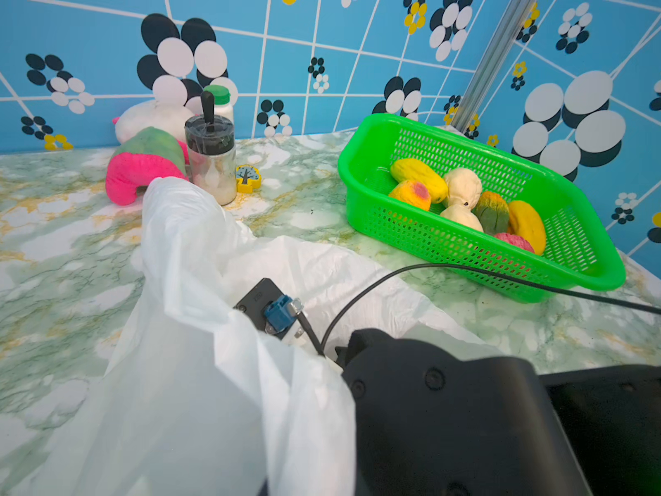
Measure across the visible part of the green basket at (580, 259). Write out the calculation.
Real span ~ 37.7 cm
Opposite edges: (338, 163), (619, 257)
Span in the image = sqrt((619 - 338)**2 + (257 - 163)**2) = 296 px
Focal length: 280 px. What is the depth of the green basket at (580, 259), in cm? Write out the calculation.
Distance from the camera = focal length * real span / span in the image = 280 * 37.7 / 296 = 35.7 cm
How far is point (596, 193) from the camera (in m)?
0.60
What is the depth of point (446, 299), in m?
0.39
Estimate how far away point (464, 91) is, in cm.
79.3
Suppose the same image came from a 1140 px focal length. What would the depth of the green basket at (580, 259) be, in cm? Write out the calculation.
Distance from the camera = focal length * real span / span in the image = 1140 * 37.7 / 296 = 145.2 cm
